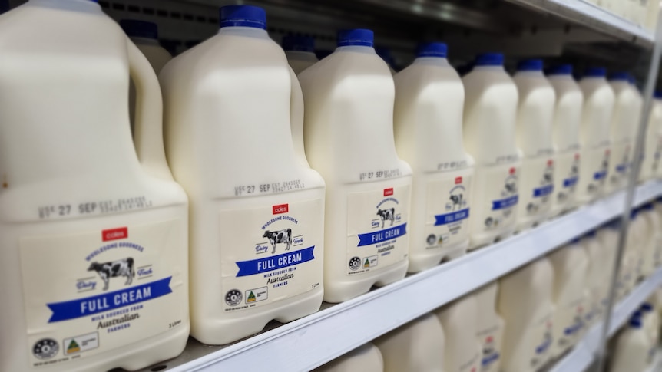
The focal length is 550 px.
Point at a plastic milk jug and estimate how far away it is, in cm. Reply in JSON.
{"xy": [244, 196], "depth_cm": 41.5}
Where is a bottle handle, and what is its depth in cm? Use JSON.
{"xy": [148, 114], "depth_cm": 39.8}
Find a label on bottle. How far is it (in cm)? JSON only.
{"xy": [101, 289], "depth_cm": 36.6}
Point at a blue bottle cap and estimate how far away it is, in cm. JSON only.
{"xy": [243, 16], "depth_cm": 42.0}
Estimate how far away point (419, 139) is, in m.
0.557
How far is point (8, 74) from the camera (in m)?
0.331
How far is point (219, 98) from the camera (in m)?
0.398
